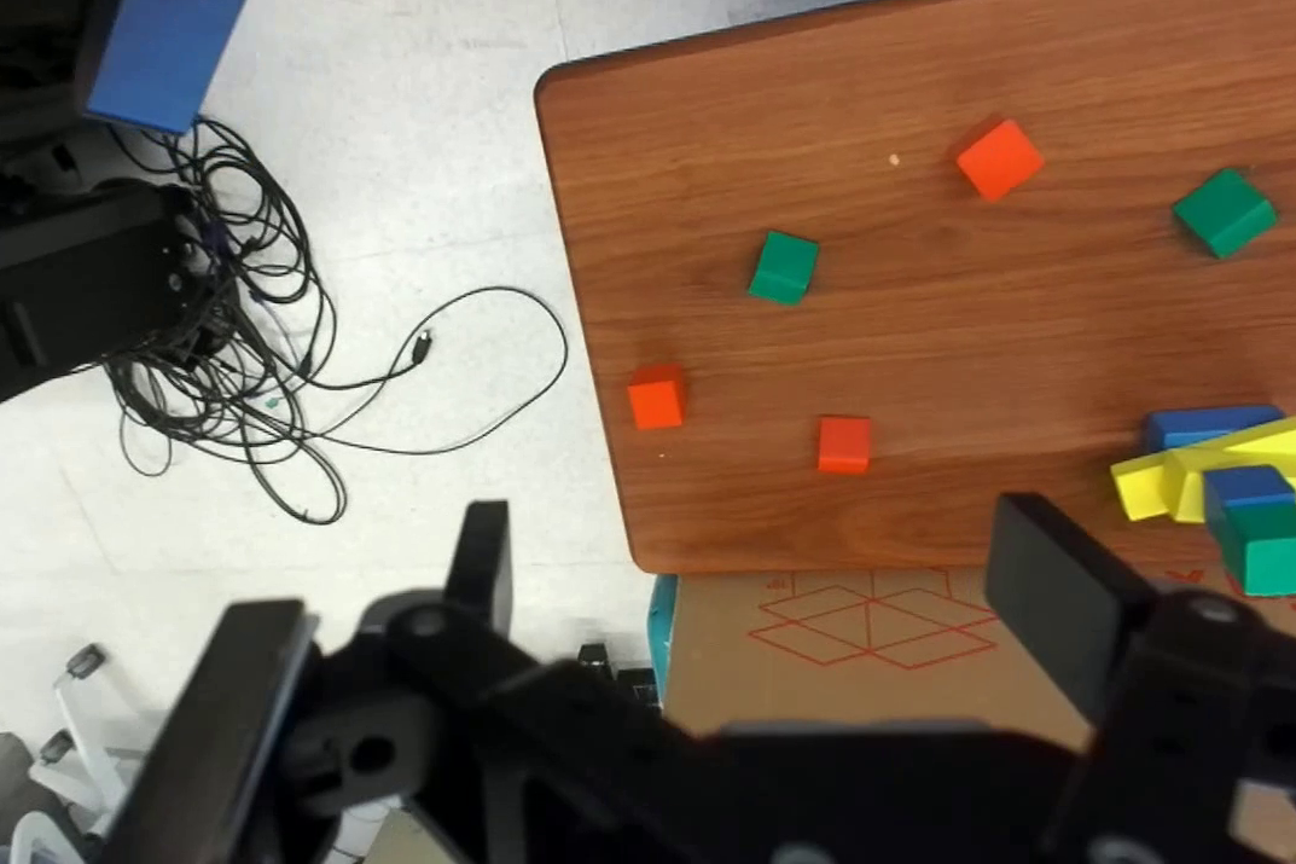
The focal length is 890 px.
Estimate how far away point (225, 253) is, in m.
1.484
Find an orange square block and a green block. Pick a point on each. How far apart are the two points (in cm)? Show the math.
Orange square block: pixel (656, 399), depth ≈ 54.9 cm
Green block: pixel (784, 268), depth ≈ 50.0 cm
Difference in the image plane ≈ 10.0 cm
Depth difference = 54.9 - 50.0 = 4.9 cm
Total distance = √(difference in the image plane² + depth difference²) = √(10.0² + 4.9²) = 11.1 cm
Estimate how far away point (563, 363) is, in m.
1.445
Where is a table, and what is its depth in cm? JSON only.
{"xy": [991, 326], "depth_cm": 50.0}
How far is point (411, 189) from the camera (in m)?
1.369
